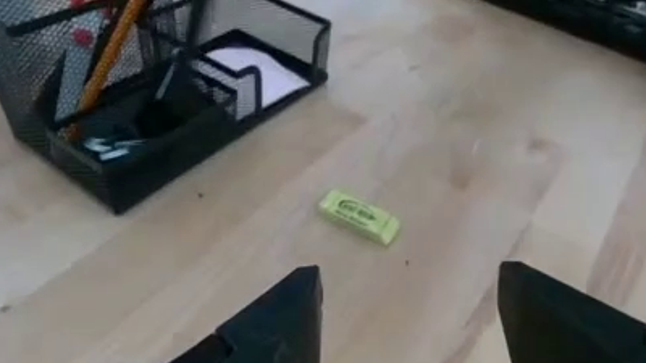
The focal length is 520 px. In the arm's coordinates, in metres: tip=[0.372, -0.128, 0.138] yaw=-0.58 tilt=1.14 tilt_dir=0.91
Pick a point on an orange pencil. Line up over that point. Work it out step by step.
Orange pencil: at (128, 13)
Going straight down, the gripper lands: below the image
Gap right in the image ≈ -0.136 m
Gap up in the image ≈ 0.231 m
Image right, in the arm's axes = (cos(yaw), sin(yaw)) = (cos(-0.58), sin(-0.58)) = (0.836, -0.548)
Image up, in the arm's axes = (-sin(yaw), cos(yaw)) = (0.548, 0.836)
Move = gap right * image right + gap up * image up = -0.136 * (0.836, -0.548) + 0.231 * (0.548, 0.836) = (0.013, 0.268) m
Target = tip + move = (0.372, -0.128) + (0.013, 0.268) = (0.385, 0.140) m
Distance to move = sqrt(0.013^2 + 0.268^2) = 0.268 m
Already lined up (within 0.02 m)? 0.268 >= 0.02, so no
